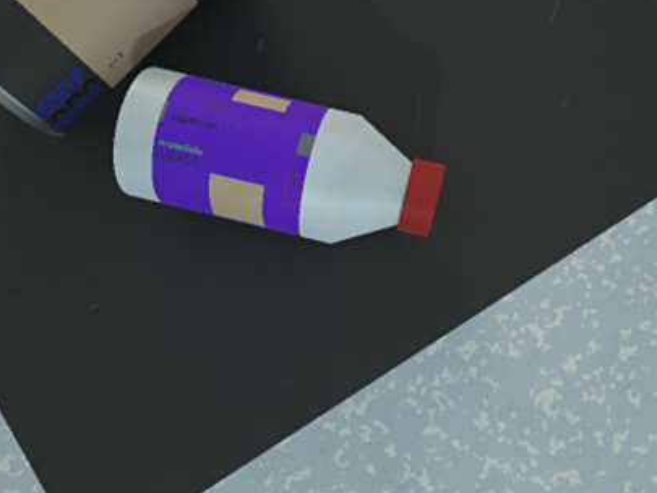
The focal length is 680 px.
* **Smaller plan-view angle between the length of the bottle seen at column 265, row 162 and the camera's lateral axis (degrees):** 14
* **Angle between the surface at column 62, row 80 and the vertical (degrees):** 26
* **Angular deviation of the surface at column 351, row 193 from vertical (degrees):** 53
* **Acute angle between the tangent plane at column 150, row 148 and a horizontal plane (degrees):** 24
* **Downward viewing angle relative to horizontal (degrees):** 81
